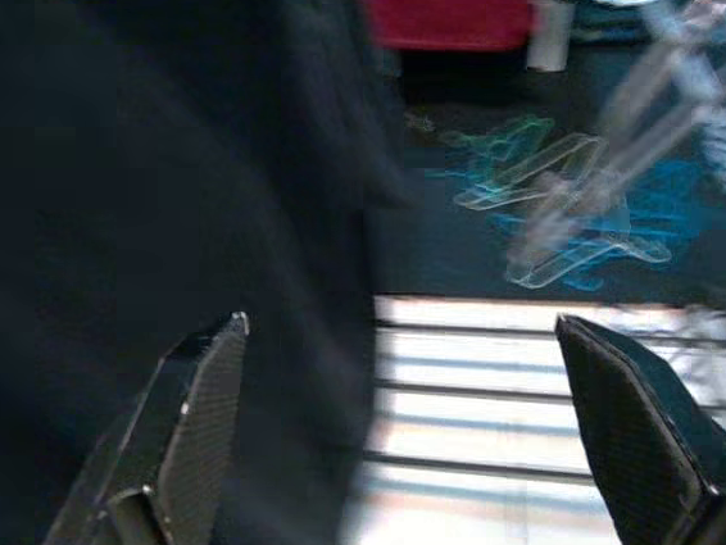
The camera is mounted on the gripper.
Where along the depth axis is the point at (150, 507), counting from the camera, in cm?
Roughly 6.8 cm from the viewpoint.
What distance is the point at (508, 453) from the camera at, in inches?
31.9 in, roughly.
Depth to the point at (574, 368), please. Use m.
Roughly 0.106 m.
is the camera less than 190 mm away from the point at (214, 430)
Yes.
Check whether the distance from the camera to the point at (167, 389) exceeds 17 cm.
No.
